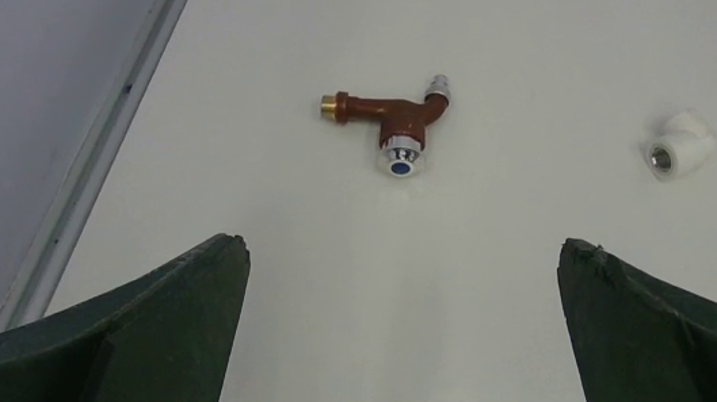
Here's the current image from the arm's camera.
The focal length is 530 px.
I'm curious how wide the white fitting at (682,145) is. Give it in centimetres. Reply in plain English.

The width across the white fitting at (682,145) works out to 5.8 cm.

